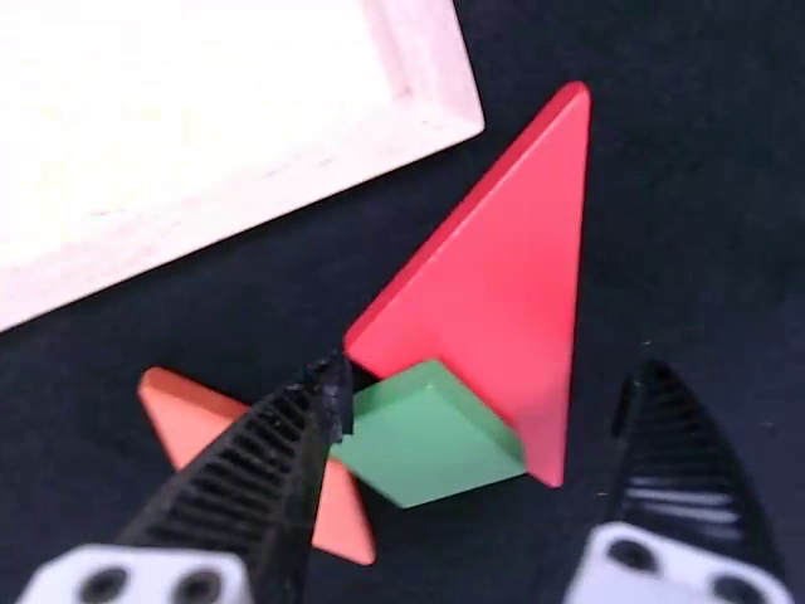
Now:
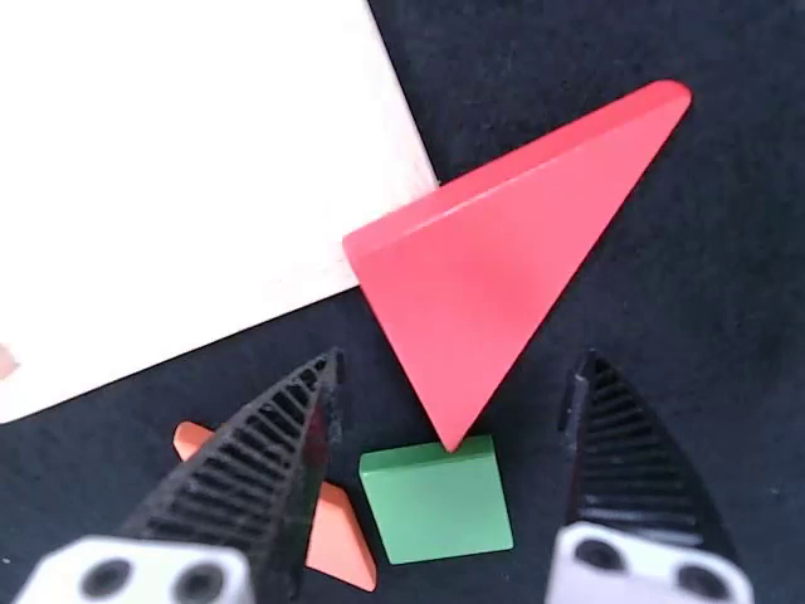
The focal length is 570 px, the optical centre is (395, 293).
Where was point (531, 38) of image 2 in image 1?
out of view
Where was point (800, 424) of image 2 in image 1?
[798, 350]
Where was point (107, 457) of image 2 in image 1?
[39, 417]
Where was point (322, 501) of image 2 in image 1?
hidden
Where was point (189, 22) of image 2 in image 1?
out of view
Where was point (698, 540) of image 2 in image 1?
on the gripper
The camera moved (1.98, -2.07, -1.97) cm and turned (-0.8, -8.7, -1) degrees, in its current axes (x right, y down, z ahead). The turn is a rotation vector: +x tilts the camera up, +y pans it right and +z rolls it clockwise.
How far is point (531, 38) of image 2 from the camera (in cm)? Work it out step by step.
In image 1: out of view, so can't triangulate
Depth by eye ≈ 11.1 cm
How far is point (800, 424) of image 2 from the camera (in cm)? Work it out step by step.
In image 1: (798, 350)
Lens distortion: small
Without the rotation = (798, 350) rotated by (0.8, 8.7, 1) degrees = (943, 358)
Disparity in x = 943 - 800 = 143 px
Pixels from centre = 943 - 395 = 548 px
Depth = (focal length * move right - pixels from centre * move ahead) / disparity = (570 * 1.98 - 548 * (-1.97)) / 143 = (1128.6 - (-1079.56)) / 143 = 2208.16 / 143 = 15.4 cm
